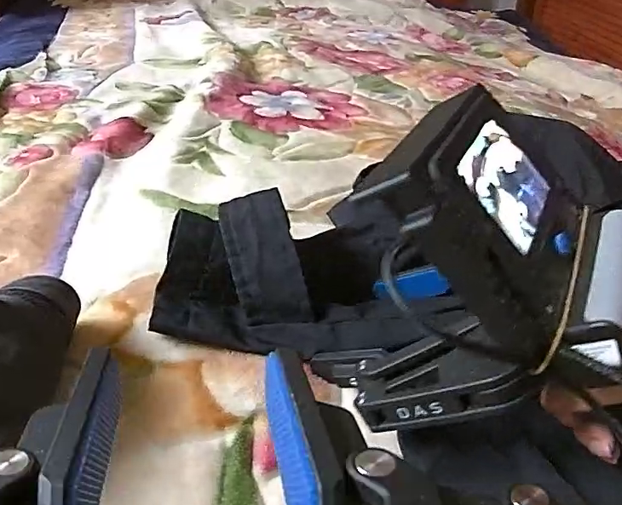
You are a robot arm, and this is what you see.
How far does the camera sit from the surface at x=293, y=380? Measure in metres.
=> ~0.105 metres
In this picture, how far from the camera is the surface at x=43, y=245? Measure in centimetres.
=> ~33.2 centimetres
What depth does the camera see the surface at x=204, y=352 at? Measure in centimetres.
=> ~27.6 centimetres
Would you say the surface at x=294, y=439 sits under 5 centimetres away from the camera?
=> No
